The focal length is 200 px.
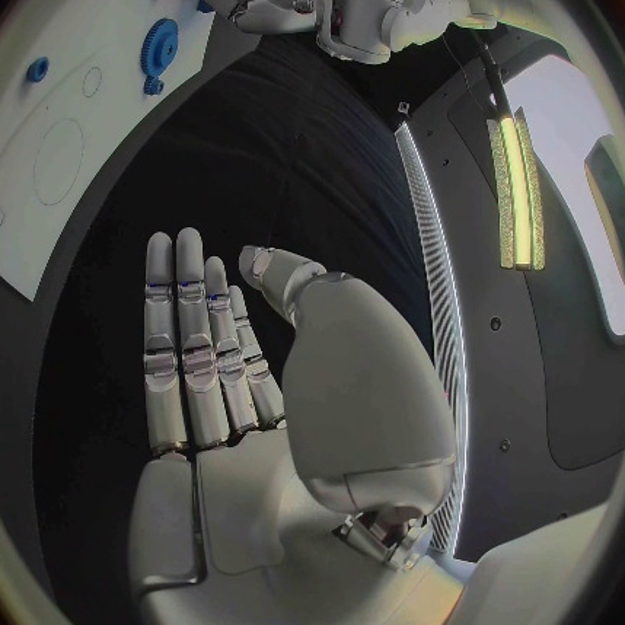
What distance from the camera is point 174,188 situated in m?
0.479

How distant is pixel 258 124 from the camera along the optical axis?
2.466 feet

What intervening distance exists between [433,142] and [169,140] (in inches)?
90.20

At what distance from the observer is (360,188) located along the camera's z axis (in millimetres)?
1086

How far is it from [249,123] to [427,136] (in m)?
2.000

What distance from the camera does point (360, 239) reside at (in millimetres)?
949

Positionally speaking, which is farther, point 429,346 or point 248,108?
point 429,346

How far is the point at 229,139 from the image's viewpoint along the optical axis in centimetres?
64.2

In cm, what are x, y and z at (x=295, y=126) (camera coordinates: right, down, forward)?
(-8.2, -82.7, 89.9)

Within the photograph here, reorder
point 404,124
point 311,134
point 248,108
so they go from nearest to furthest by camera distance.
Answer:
point 248,108
point 311,134
point 404,124

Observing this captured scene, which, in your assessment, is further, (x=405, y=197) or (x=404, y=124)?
(x=404, y=124)

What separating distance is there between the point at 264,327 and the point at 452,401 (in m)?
1.182

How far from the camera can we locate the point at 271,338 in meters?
0.566

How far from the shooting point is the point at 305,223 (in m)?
0.763

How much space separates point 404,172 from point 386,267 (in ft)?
4.202

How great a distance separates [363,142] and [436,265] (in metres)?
0.959

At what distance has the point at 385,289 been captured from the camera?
3.202ft

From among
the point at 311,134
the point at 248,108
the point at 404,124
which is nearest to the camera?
the point at 248,108

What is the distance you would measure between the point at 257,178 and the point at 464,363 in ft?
4.693

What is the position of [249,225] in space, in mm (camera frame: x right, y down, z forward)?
(-209, -239, 618)

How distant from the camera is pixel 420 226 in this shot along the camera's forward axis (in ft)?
4.730

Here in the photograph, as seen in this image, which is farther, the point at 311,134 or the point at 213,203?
the point at 311,134

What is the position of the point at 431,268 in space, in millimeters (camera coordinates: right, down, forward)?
(890, -258, 1304)
